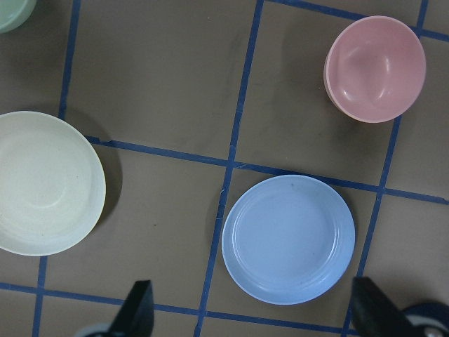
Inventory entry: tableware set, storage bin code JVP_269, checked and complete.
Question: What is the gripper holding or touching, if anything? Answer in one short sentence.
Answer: The gripper does not appear to be holding anything.

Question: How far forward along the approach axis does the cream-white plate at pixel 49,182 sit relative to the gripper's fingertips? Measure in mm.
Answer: 307 millimetres.

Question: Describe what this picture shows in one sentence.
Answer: Seen from above, a cream plate, a pale blue plate, a pink bowl and part of a mint green item sit on a brown-grey surface crossed by blue lines, with dark gripper fingers at the bottom edge.

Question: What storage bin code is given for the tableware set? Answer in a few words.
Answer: JVP_269

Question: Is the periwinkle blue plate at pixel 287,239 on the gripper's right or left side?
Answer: Right.

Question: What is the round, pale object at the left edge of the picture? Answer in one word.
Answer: Plate

